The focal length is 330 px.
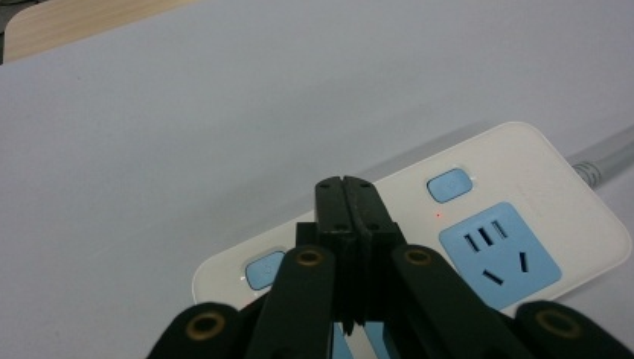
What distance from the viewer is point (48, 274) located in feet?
0.562

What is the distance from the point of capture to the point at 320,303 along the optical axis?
0.192 ft

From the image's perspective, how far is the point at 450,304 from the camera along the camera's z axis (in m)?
0.057

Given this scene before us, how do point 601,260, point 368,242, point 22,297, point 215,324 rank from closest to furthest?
point 215,324
point 368,242
point 601,260
point 22,297

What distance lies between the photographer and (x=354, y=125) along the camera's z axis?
193 mm

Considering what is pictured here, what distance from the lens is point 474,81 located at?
19.9cm

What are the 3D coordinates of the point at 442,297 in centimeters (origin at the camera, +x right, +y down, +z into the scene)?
(2.3, 2.1, 5.9)

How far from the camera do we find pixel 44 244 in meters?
0.179

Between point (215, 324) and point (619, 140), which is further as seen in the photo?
point (619, 140)

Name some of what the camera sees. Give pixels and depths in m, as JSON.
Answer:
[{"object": "blue socket panel", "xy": [499, 253], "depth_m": 0.127}]

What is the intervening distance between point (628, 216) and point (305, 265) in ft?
0.582

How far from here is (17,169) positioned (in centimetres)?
20.1

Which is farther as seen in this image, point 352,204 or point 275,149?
point 275,149

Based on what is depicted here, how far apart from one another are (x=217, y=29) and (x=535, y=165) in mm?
216

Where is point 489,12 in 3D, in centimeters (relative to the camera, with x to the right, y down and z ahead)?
(11.6, -11.2, 22.1)

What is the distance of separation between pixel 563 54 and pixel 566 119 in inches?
1.92

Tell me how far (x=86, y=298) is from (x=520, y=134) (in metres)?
0.223

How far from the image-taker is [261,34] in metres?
0.231
